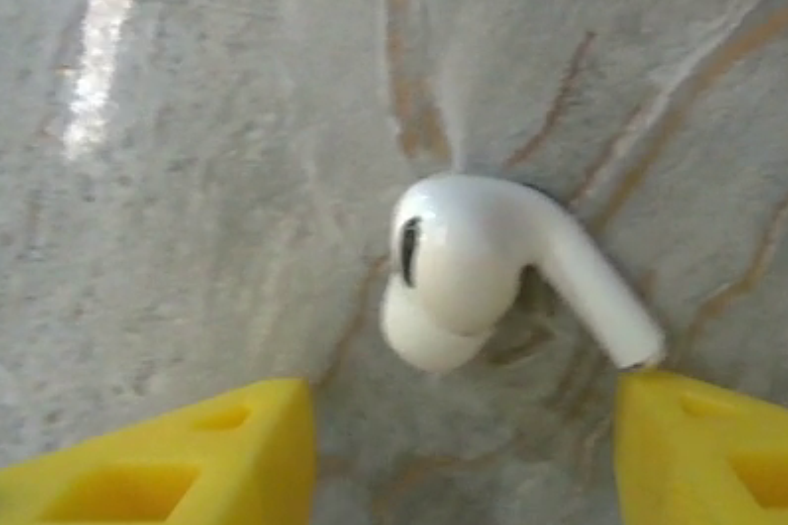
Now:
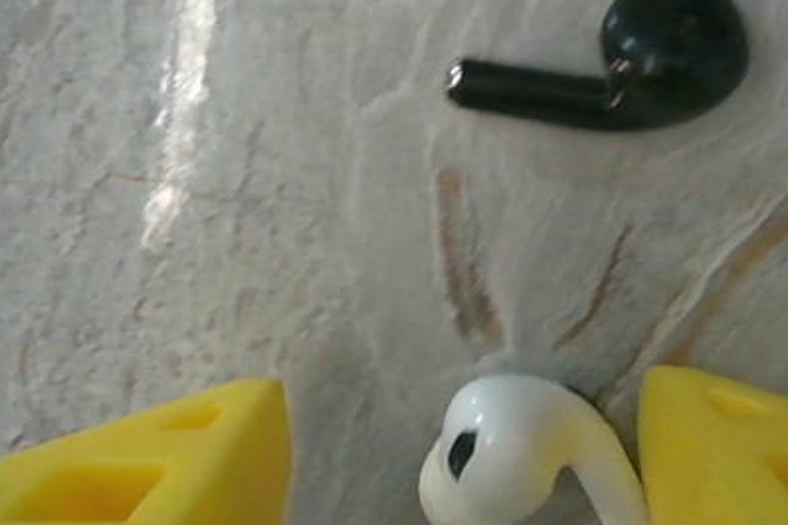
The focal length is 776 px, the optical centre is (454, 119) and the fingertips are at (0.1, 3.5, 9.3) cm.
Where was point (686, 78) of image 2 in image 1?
out of view
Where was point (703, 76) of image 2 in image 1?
out of view
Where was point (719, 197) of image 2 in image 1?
[688, 2]
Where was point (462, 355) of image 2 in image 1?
[406, 175]
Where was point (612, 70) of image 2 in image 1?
out of view
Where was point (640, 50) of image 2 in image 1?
out of view
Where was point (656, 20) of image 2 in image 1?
out of view
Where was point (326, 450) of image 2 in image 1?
[255, 281]
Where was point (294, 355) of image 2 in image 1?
[221, 177]
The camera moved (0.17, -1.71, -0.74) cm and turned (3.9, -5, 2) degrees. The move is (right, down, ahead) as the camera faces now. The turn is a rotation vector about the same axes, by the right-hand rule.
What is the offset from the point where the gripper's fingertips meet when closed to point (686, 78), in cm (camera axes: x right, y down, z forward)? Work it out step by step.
In image 1: out of view, so can't triangulate
Estimated depth ≈ 8.0 cm
Right of the camera = (x − centre x) × depth ÷ focal length = (686 − 454) × 8.0 ÷ 776 = 2.4 cm
Down from the camera = (y − centre y) × depth ÷ focal length = (78 − 119) × 8.0 ÷ 776 = -0.4 cm
From the fingertips = (right, down, depth) − fingertips = (2.4, -0.4, 8.0) − (0.1, 3.5, 9.3) = (2.3, -3.9, -1.3) cm
Between the fingers? no
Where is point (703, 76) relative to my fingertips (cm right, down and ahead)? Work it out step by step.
In image 1: out of view, so can't triangulate
Estimated depth ≈ 8.0 cm
Right of the camera = (x − centre x) × depth ÷ focal length = (703 − 454) × 8.0 ÷ 776 = 2.6 cm
Down from the camera = (y − centre y) × depth ÷ focal length = (76 − 119) × 8.0 ÷ 776 = -0.4 cm
From the fingertips = (right, down, depth) − fingertips = (2.6, -0.4, 8.0) − (0.1, 3.5, 9.3) = (2.5, -3.9, -1.3) cm
Between the fingers? no
